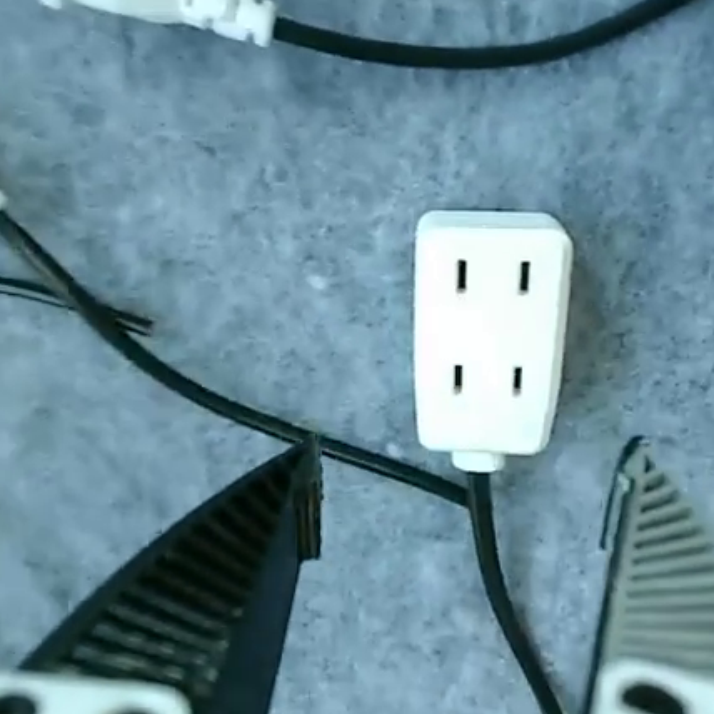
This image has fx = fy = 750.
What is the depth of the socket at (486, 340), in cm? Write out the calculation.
Real size ≈ 3.0 cm
Endpoints: (414, 340), (564, 340)
Size in the image = 564 − 414 = 150 px
Depth = focal length × real size ÷ size in the image = 750 × 3.0 ÷ 150 = 15.0 cm
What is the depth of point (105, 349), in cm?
17.8
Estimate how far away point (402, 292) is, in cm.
16.7
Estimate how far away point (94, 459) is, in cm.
19.1
